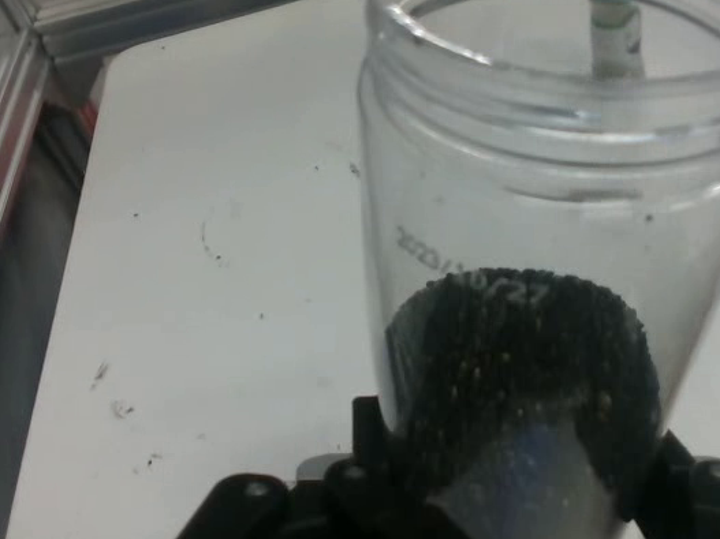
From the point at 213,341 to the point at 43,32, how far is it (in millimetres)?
644

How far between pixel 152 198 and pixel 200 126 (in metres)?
0.087

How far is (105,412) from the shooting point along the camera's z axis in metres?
0.486

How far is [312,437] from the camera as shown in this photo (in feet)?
1.433

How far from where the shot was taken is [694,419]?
392mm

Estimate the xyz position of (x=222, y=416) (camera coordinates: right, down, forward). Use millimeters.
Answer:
(-77, 83, 462)

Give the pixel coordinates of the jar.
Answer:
(564, 277)

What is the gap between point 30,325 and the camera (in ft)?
3.061

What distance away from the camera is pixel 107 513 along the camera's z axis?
0.435 metres

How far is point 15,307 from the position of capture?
3.000 feet

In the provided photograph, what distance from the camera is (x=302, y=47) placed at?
2.385 feet

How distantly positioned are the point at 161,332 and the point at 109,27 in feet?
1.957

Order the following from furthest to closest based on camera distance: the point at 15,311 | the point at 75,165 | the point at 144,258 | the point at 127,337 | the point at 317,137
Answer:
the point at 75,165
the point at 15,311
the point at 317,137
the point at 144,258
the point at 127,337

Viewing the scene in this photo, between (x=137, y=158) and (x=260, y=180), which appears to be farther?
(x=137, y=158)

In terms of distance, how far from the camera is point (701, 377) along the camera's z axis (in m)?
0.407

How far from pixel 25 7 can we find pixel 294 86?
473mm

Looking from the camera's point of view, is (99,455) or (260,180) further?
(260,180)

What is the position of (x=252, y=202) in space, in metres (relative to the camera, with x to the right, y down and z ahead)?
(-0.077, -0.048, 0.592)
